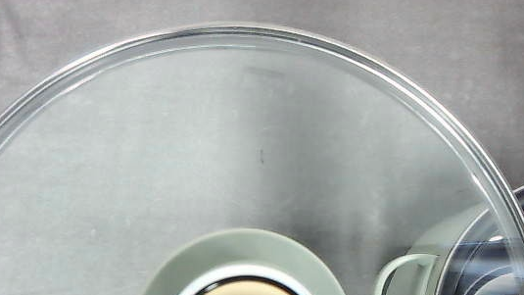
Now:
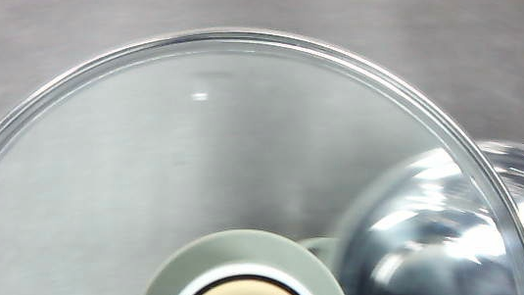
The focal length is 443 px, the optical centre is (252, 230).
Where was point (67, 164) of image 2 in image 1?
[154, 149]
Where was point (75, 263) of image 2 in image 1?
[154, 247]
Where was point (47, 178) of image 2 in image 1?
[134, 162]
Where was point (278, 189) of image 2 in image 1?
[360, 197]
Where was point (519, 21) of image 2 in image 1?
out of view
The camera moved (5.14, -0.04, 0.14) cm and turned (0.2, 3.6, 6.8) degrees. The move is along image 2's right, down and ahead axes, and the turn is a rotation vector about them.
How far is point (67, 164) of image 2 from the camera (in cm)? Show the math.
Match in image 1: (154, 149)
Lens distortion: small
Without the rotation = (154, 149) rotated by (-0.2, -3.6, -6.8) degrees = (115, 163)
Parallax in x = 115 − 67 = 48 px
Pixels from centre = 115 − 252 = -137 px
Depth = (focal length × move right − pixels from centre × move ahead) ÷ parallax = (443 × 5.14 − (-137) × 0.14) ÷ 48 = (2277.02 − (-19.18)) ÷ 48 = 2296.2 ÷ 48 = 47.8 cm
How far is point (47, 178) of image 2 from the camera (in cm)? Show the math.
Match in image 1: (134, 162)
Lens distortion: small
Without the rotation = (134, 162) rotated by (-0.2, -3.6, -6.8) degrees = (96, 179)
Parallax in x = 96 − 47 = 49 px
Pixels from centre = 96 − 252 = -156 px
Depth = (focal length × move right − pixels from centre × move ahead) ÷ parallax = (443 × 5.14 − (-156) × 0.14) ÷ 49 = (2277.02 − (-21.84)) ÷ 49 = 2298.86 ÷ 49 = 46.9 cm
